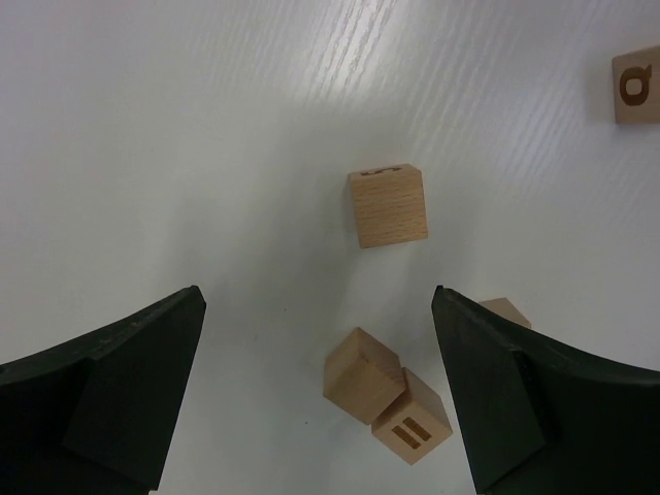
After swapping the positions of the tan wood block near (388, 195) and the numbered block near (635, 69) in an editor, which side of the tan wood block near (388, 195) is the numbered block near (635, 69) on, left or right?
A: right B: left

B

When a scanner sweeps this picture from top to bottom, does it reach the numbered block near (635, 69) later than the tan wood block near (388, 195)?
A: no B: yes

A

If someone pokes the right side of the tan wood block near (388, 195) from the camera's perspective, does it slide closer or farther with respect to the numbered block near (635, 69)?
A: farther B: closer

A

